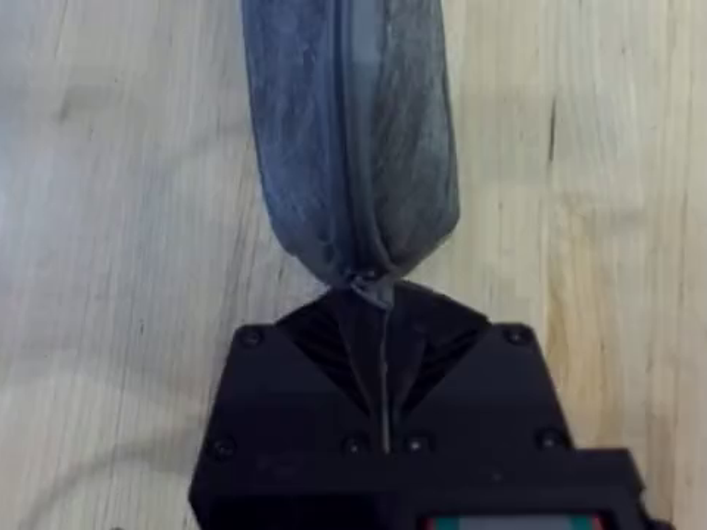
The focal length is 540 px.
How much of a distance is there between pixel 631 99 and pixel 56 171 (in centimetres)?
25.7

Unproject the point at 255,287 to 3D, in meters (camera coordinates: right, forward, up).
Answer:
(-0.040, 0.223, -0.009)

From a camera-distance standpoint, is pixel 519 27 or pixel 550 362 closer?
pixel 550 362

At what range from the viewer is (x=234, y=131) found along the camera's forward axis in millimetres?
232

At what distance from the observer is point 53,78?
230 millimetres

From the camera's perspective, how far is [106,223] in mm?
223

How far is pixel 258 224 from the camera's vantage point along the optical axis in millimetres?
227

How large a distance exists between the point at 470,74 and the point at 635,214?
0.099m

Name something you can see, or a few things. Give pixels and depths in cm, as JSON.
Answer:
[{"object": "bag", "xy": [351, 133], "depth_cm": 17.6}]

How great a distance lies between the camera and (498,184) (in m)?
0.237

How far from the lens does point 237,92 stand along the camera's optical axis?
0.771ft

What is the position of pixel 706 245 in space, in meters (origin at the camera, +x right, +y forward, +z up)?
(0.162, 0.240, 0.009)

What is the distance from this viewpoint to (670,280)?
0.774ft

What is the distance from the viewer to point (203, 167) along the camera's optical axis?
22.9 centimetres

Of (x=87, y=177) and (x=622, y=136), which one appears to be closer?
(x=87, y=177)

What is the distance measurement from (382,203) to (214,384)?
0.322 ft

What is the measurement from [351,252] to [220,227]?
0.210 ft
